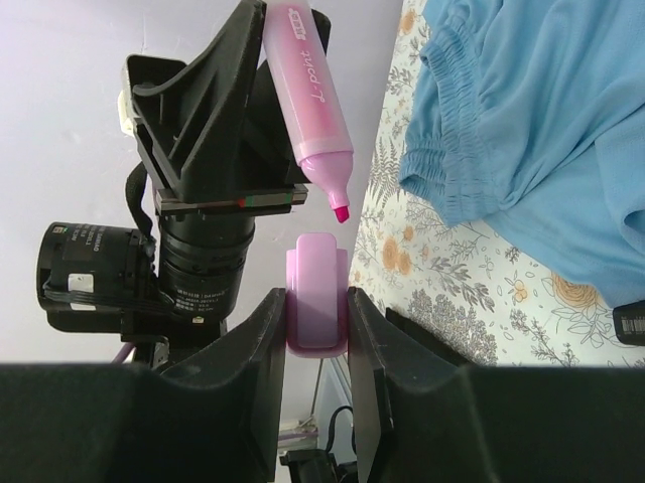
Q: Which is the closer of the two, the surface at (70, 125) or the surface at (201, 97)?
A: surface at (201, 97)
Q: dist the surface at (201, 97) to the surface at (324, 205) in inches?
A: 19.3
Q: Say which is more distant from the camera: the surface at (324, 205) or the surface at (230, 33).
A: surface at (324, 205)
